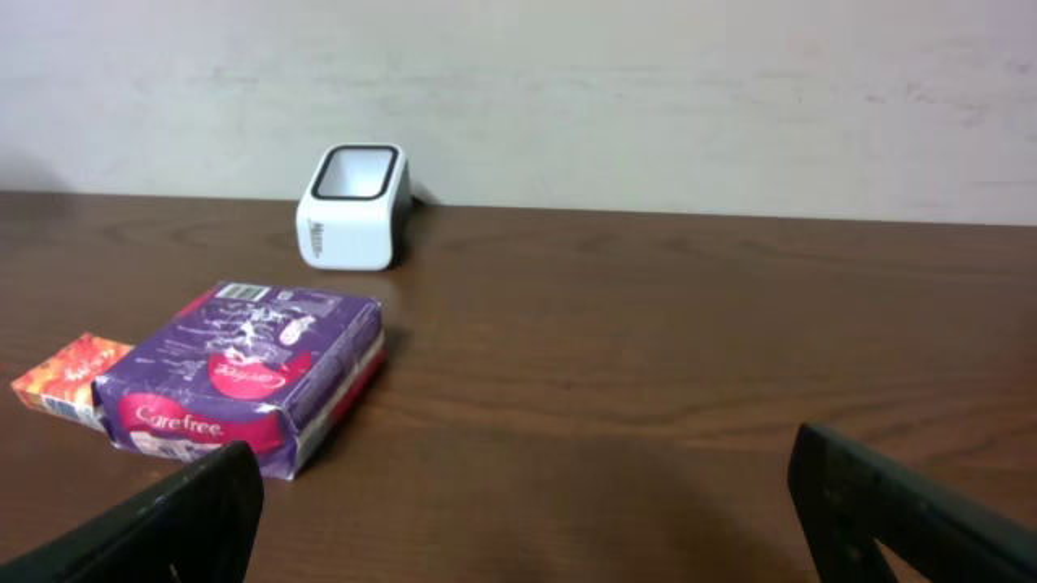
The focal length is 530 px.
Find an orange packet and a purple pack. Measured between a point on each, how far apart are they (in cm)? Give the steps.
Orange packet: at (52, 387), depth: about 31.1 cm
Purple pack: at (250, 373), depth: about 28.1 cm
Gap across the image: about 13.5 cm
Depth gap = 31.1 - 28.1 = 3.0 cm
Straight-line distance = sqrt(gap across the image^2 + depth gap^2) = sqrt(13.5^2 + 3.0^2) = 13.8 cm
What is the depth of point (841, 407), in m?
0.332
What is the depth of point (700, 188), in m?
0.579
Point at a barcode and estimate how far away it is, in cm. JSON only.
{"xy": [238, 290], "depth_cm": 35.2}
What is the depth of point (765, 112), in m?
0.532
